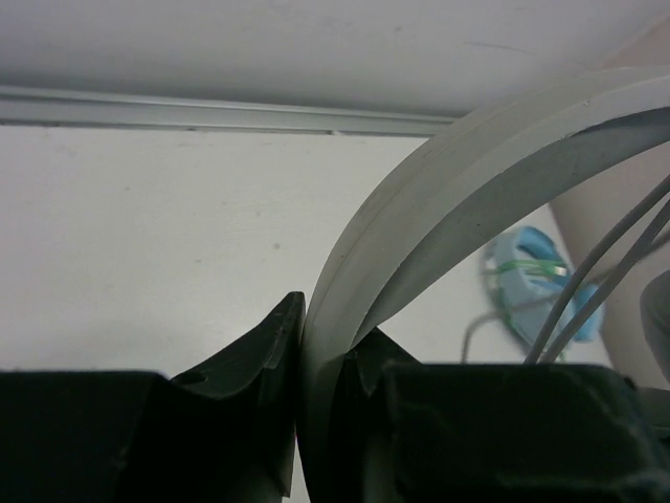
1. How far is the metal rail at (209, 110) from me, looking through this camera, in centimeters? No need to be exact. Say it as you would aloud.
Fifty-four centimetres
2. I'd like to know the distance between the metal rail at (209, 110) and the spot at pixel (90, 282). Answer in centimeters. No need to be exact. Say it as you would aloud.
Twenty-seven centimetres
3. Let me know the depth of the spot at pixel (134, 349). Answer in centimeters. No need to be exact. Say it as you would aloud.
Forty centimetres
